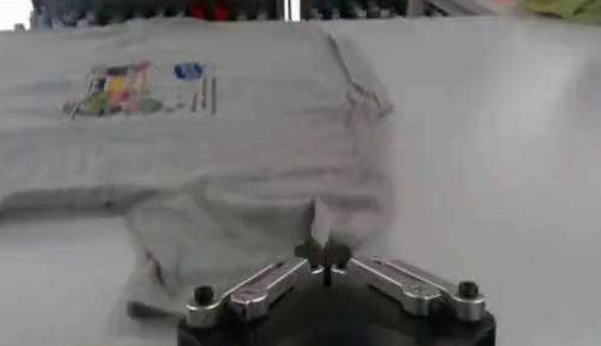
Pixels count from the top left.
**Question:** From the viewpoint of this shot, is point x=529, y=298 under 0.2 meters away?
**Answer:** no

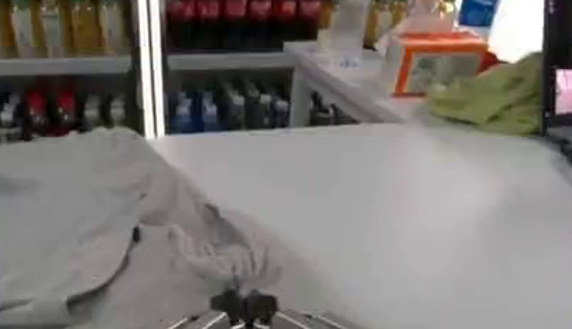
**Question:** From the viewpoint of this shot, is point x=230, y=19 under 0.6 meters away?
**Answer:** no

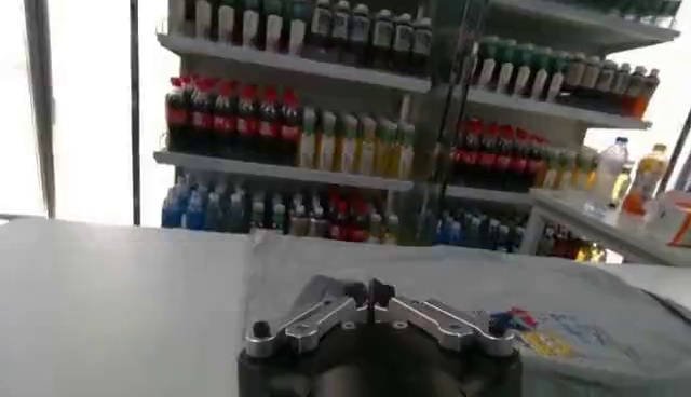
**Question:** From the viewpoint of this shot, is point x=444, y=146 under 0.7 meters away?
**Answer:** no

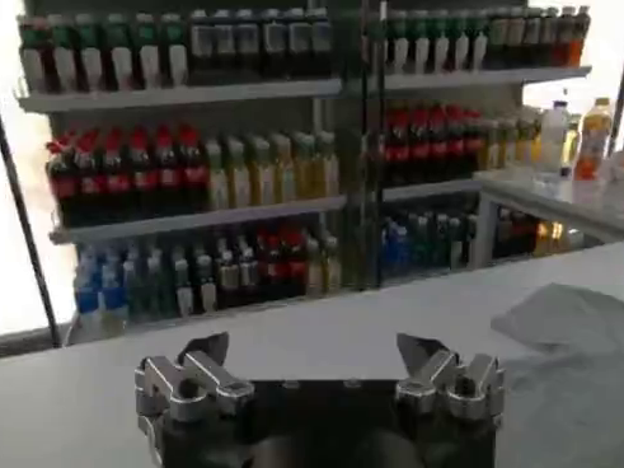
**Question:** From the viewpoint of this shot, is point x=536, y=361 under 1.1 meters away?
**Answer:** yes

